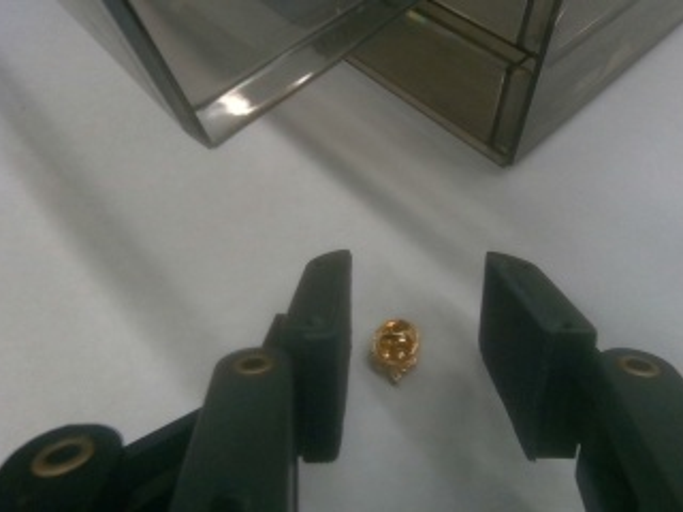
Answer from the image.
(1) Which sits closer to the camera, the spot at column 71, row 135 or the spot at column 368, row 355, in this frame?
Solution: spot at column 368, row 355
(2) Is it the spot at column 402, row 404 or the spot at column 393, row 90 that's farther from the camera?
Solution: spot at column 393, row 90
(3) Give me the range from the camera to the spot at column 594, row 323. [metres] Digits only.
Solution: 0.112
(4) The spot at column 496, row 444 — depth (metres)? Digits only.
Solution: 0.100
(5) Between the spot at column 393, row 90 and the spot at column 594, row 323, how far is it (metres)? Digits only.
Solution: 0.099
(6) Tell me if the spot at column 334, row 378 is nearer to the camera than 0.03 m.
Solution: No
